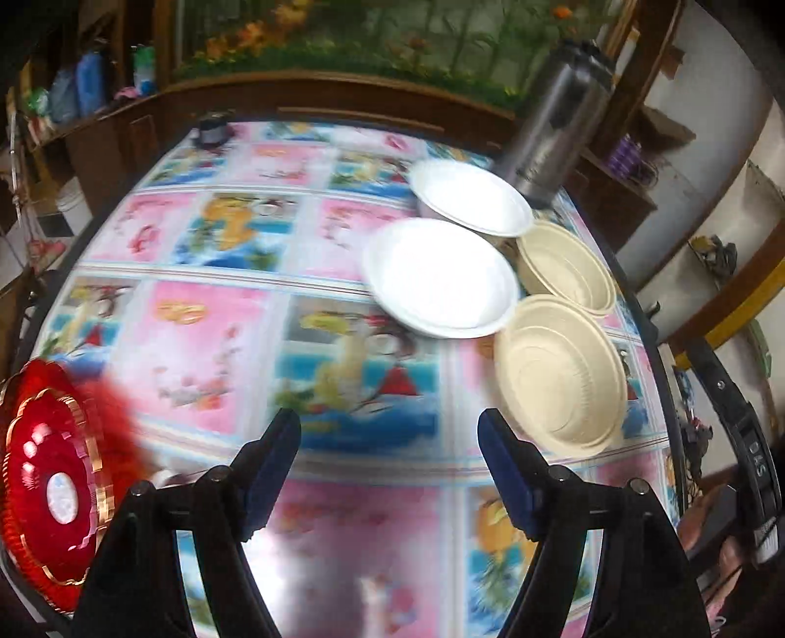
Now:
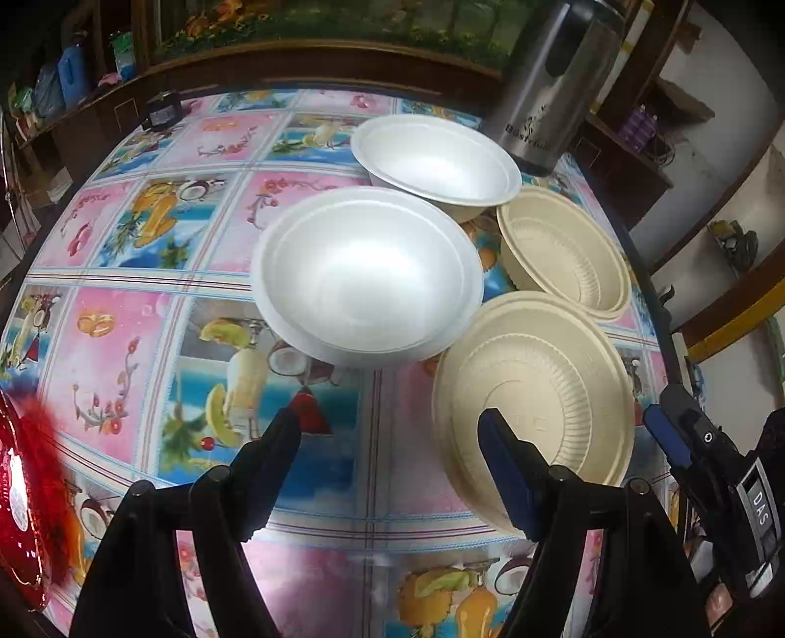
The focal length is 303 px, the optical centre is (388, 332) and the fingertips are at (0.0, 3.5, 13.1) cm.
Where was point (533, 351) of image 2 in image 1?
[549, 339]
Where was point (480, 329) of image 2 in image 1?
[516, 320]
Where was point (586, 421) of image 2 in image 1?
[590, 391]
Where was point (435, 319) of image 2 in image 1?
[490, 312]
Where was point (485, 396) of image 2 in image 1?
[519, 370]
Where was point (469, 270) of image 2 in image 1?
[507, 280]
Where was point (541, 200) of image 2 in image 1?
[546, 231]
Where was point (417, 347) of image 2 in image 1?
[481, 330]
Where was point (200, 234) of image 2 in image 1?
[284, 245]
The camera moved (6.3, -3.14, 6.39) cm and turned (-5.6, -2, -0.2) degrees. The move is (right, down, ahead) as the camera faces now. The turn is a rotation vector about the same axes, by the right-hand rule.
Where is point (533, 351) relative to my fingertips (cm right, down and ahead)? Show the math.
Match in image 1: (549, 339)
Lens distortion: large, but it mostly cancels out here
Without the rotation = (549, 339) rotated by (5.6, 2, 0.2) degrees = (563, 310)
Disparity in y = 310 - 351 = -41 px
Pixels from centre = 310 - 332 = -22 px
Depth = (focal length * move down - pixels from centre * move ahead) / disparity = (303 * (-3.14) - (-22) * 6.39) / (-41) = (-951.42 - (-140.58)) / (-41) = -810.84 / (-41) = 19.8 cm
Right of the camera ~ 10.3 cm
Down from the camera ~ 1.4 cm
From the fingertips = (right, down, depth) - fingertips = (10.3, 1.4, 19.8) - (0.0, 3.5, 13.1) = (10.3, -2.1, 6.7) cm
Between the fingers? no
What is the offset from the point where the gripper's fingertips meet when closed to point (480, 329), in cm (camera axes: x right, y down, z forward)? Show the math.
Match in image 1: (516, 320)
Lens distortion: too large to triangulate
Estimated depth ~ 16.1 cm
Right of the camera = (x - centre x) * depth / focal length = (480 - 388) * 16.1 / 303 = 4.9 cm
Down from the camera = (y - centre y) * depth / focal length = (329 - 332) * 16.1 / 303 = -0.2 cm
From the fingertips = (right, down, depth) - fingertips = (4.9, -0.2, 16.1) - (0.0, 3.5, 13.1) = (4.9, -3.7, 3.0) cm
Between the fingers? no
